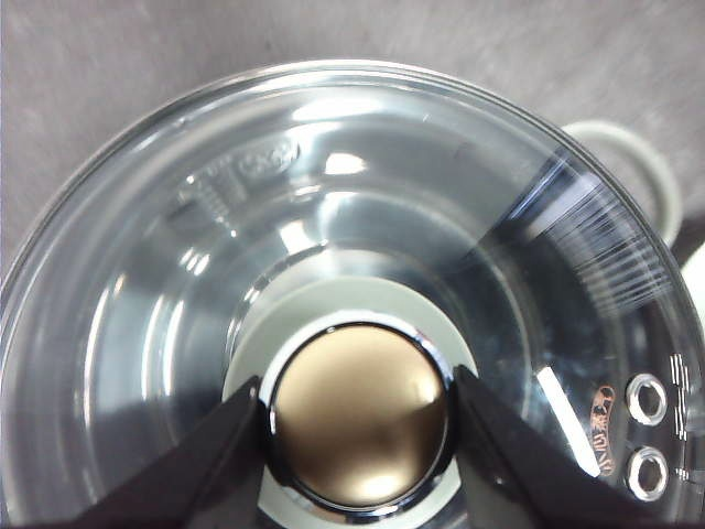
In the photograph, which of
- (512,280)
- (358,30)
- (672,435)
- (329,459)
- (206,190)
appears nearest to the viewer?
(329,459)

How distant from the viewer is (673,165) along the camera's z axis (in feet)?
1.14

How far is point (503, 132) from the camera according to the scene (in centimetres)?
19.2

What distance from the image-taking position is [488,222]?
22.4 centimetres

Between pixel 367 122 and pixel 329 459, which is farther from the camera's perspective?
pixel 367 122

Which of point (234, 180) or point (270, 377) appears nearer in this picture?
point (270, 377)

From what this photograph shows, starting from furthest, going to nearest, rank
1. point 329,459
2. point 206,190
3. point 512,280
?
point 512,280 → point 206,190 → point 329,459

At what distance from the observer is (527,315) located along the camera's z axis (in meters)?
0.23

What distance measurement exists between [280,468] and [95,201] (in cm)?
12.2

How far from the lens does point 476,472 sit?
0.09 meters

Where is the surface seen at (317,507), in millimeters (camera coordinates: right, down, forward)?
(-10, 52, 108)

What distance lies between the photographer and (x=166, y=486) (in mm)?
77

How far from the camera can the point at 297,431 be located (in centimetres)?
11.0

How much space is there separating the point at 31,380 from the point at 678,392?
0.746 ft

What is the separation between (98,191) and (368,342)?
11.9cm

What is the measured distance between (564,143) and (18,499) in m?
0.22

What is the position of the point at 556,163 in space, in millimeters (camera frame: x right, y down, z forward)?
(73, -38, 192)

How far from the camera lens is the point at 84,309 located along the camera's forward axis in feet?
0.62

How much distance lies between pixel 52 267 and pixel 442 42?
0.943ft

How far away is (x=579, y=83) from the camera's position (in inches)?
13.91

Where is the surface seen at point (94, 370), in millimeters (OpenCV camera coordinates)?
(-107, 42, 198)

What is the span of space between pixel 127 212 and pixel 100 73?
20.4cm

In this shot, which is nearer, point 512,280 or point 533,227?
point 533,227
